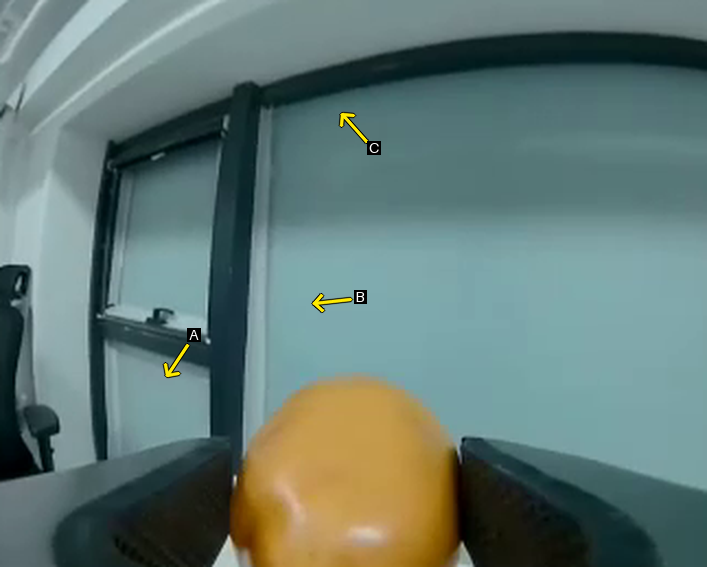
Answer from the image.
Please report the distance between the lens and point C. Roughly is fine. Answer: 99 centimeters
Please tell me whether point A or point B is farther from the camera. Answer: point A
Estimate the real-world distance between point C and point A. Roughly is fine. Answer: 122 centimeters
